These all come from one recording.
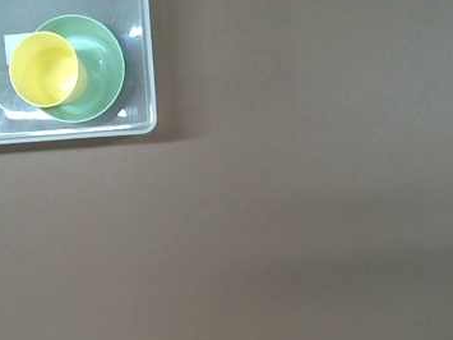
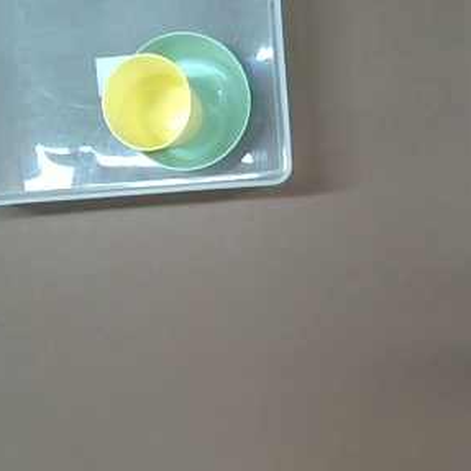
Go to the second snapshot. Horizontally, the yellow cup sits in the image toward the left.
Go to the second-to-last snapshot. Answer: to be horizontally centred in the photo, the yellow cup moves right.
